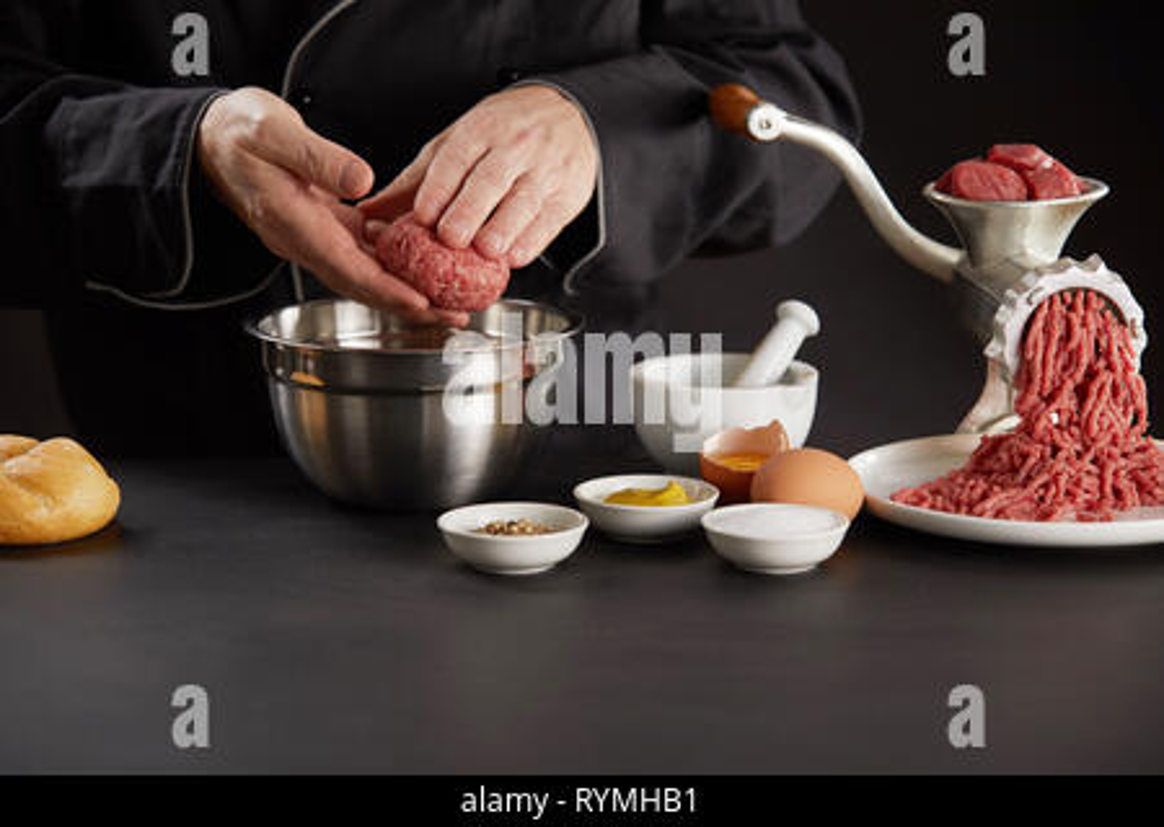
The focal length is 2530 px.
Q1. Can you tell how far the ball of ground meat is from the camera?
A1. The depth is 1.50 metres.

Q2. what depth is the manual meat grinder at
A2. Approximately 1.53 metres.

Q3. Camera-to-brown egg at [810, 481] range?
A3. Estimated at 1.46 metres.

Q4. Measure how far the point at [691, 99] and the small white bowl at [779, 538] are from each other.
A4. I get 0.41 metres.

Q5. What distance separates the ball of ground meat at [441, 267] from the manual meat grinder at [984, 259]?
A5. Looks like 0.33 metres.

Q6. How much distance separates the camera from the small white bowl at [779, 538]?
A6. Maybe 1.40 metres.

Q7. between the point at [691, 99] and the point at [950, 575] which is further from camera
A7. The more distant is the point at [691, 99].

